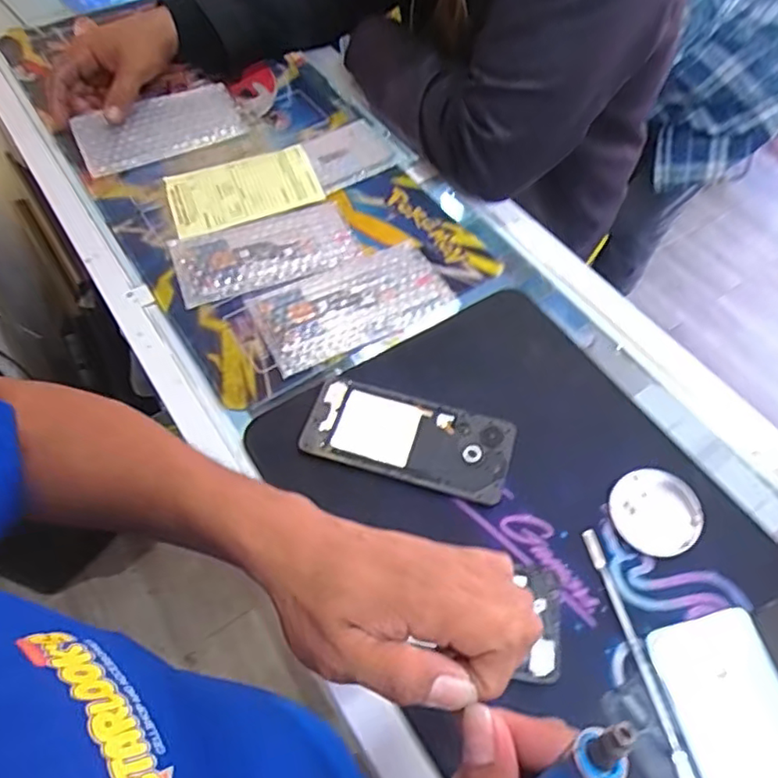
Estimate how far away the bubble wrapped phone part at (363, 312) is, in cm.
56.5
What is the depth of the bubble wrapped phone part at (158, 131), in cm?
67.0
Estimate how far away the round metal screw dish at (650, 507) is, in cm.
46.5
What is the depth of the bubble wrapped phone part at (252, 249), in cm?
58.9
